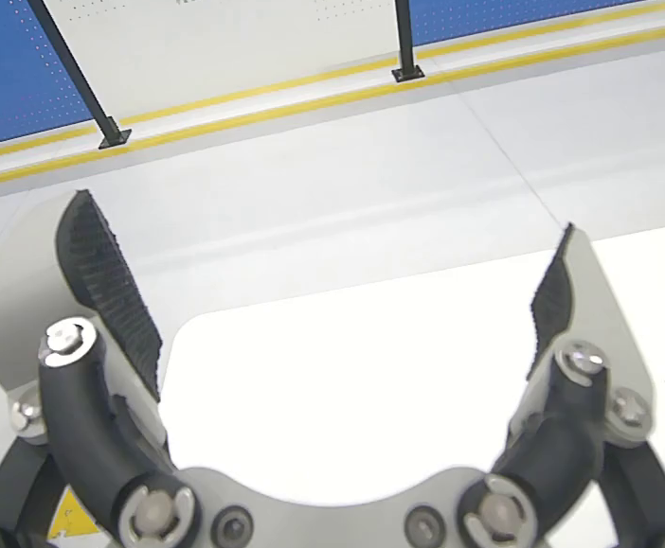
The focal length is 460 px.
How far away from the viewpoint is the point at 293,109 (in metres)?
1.98

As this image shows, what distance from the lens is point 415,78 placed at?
1.96 m

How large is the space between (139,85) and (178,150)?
39.8cm

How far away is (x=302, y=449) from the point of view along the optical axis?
15.02 inches

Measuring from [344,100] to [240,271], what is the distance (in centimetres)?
97.2

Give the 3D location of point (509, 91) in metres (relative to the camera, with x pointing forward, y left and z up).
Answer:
(1.759, -0.730, 0.748)

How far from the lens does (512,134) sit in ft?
5.21

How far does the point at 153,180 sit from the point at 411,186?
42.34 inches

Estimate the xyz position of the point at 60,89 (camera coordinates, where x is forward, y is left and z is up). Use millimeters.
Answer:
(1995, 1264, 846)

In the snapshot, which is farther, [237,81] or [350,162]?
[237,81]

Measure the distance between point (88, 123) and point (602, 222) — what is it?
2.28 metres

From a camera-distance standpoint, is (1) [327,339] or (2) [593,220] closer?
(1) [327,339]

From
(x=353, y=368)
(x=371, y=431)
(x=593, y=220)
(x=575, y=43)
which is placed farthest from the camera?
(x=575, y=43)

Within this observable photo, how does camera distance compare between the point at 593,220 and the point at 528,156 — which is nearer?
the point at 593,220

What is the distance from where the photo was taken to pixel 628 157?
4.619 feet

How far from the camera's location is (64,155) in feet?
6.99

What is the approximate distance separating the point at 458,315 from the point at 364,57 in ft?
6.14

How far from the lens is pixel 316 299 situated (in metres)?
0.48

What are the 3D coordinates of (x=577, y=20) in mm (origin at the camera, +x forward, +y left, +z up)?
(1958, -1174, 1202)

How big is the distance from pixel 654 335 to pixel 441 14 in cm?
192.7

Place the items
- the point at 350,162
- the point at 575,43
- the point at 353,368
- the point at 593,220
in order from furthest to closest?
the point at 575,43 → the point at 350,162 → the point at 593,220 → the point at 353,368

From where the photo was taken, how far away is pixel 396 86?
6.368 feet

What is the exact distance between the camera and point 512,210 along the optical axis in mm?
1369
